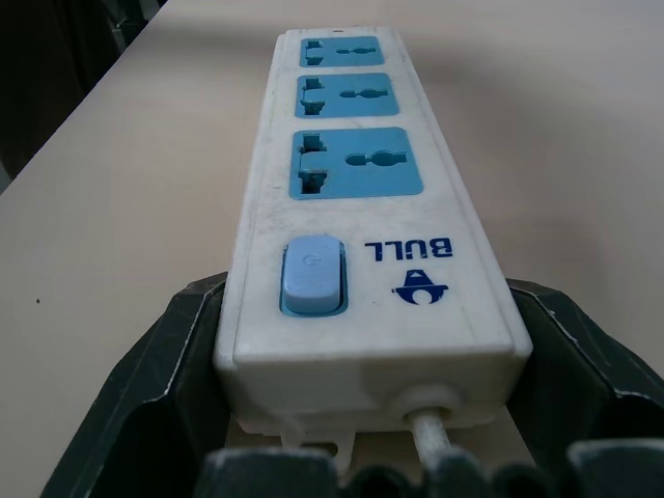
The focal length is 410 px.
Query: I'm trying to figure out how much farther back pixel <107, 78> is than pixel <402, 253>. Any idea, in cm? Roughly is fine. Number only.
Result: 16
Query: Next, the distance between the blue switch at pixel <312, 272> and pixel <566, 301>. (Unit: cm) Roughly is fine. Number only.
Result: 5
Query: Could you estimate how far the blue switch at pixel <312, 272> is from the camera, in cm? Roughly is fine. Number only.
Result: 7
Query: Please tell me the depth of pixel <566, 301> as seen from the camera. (Unit: cm) Roughly is fine. Number only.
Result: 7
Query: Please tell me the depth of pixel <264, 299> as seen from the camera. (Unit: cm) Roughly is fine. Number only.
Result: 7
Query: distance pixel <194, 378> and pixel <107, 78>
(Unit: cm) Roughly is fine. Number only.
Result: 24
Query: camera to pixel <279, 222> distance pls
(Unit: cm) Roughly is fine. Number only.
Result: 9
